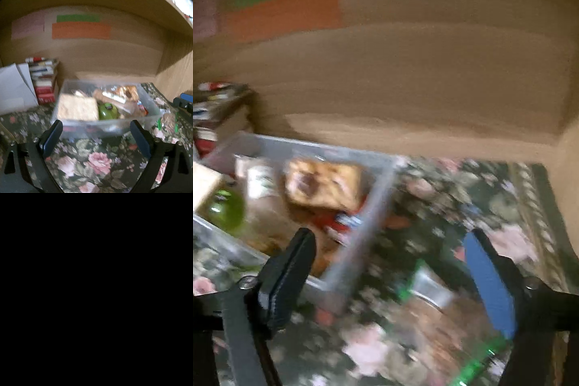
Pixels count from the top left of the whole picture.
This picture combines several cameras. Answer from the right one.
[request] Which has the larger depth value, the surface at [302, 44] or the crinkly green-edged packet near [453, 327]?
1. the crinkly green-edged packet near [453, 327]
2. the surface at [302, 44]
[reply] 2. the surface at [302, 44]
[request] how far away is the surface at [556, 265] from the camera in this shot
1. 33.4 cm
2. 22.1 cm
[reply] 2. 22.1 cm
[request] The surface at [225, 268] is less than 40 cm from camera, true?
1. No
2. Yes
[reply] 2. Yes
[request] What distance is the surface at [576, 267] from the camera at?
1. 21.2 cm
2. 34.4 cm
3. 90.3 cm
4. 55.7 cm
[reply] 1. 21.2 cm
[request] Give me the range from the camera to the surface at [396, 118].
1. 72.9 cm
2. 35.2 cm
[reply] 2. 35.2 cm
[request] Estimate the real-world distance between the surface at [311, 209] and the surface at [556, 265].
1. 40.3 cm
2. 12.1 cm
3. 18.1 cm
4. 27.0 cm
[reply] 4. 27.0 cm
